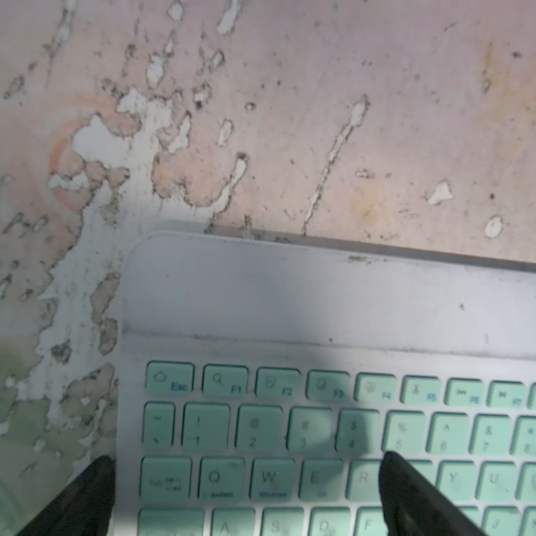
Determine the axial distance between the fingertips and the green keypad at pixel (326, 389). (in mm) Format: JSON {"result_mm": 7}
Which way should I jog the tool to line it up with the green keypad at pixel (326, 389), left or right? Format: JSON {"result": "right"}
